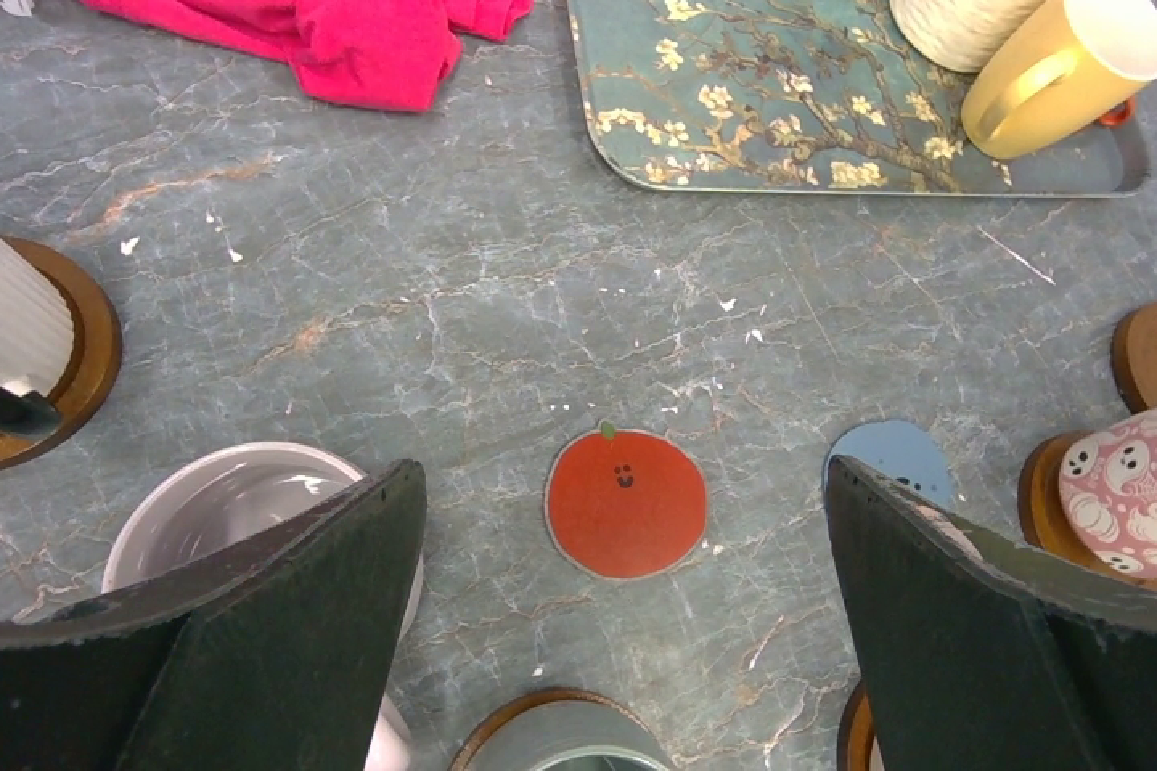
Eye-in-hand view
will need to grip the red coaster at pixel 627,485, how wide is it
Measure in cm. Tell me briefly.
Maybe 8.6 cm.
How far is the yellow cup from where the picture was taken? Measure in cm. Answer in a sentence.
Its depth is about 40.3 cm.
Along the viewing direction, how far away is the red coaster at pixel 627,485? Measure in cm. Answer in a sentence.
It's about 36.6 cm away.
